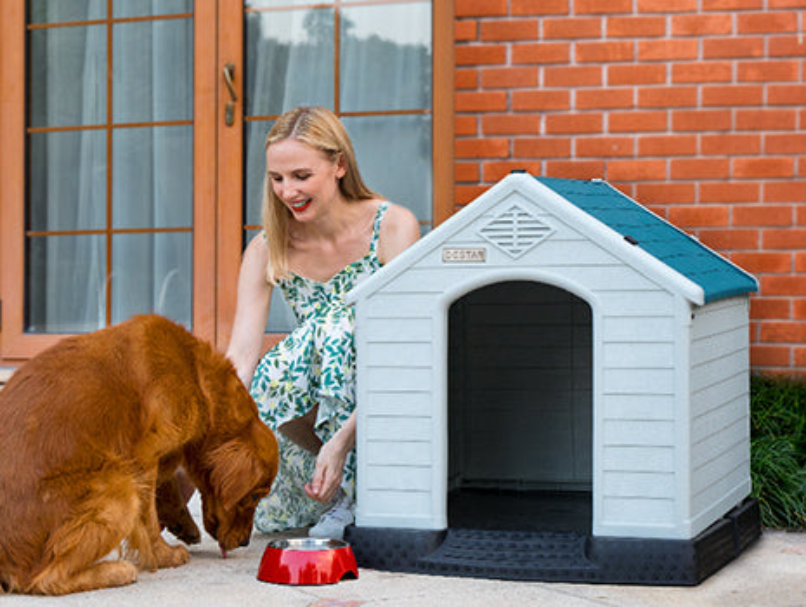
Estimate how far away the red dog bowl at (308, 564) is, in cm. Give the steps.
Edge pixels: (258, 566), (358, 566)
Actual span ≈ 23.1 cm
Span in the image = 358 − 258 = 100 px
Focal length ≈ 1240 px
Distance = focal length × actual span / span in the image = 1240 × 23.1 / 100 = 286.4 cm
